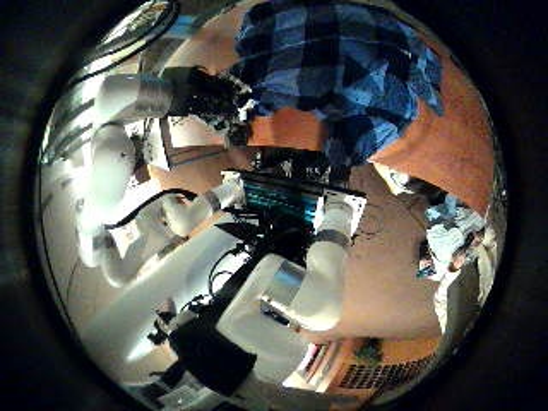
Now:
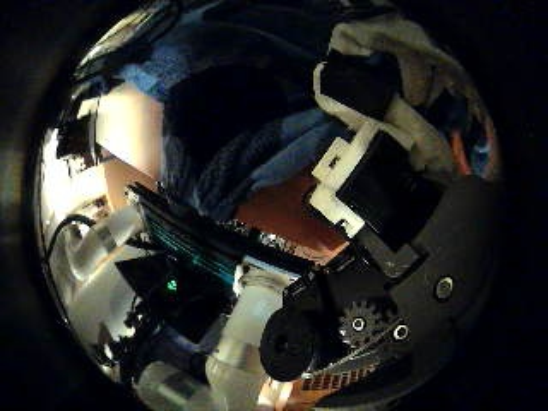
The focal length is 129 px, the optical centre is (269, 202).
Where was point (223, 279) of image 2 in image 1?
[305, 220]
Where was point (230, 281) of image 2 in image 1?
[311, 220]
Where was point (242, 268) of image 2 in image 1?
[323, 199]
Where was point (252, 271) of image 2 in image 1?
[329, 199]
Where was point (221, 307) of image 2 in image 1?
[302, 245]
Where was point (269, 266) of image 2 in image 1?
[343, 193]
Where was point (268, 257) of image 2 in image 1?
[337, 189]
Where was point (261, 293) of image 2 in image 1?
[336, 210]
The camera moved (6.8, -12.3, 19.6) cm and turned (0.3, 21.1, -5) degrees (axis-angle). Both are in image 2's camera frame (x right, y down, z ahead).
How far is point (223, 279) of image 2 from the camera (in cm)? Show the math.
Same point in image 1: (305, 220)
Lens distortion: too large to triangulate
Depth ≈ 28.7 cm
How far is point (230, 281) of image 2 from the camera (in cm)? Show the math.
Same point in image 1: (311, 220)
Lens distortion: too large to triangulate
Depth ≈ 27.9 cm
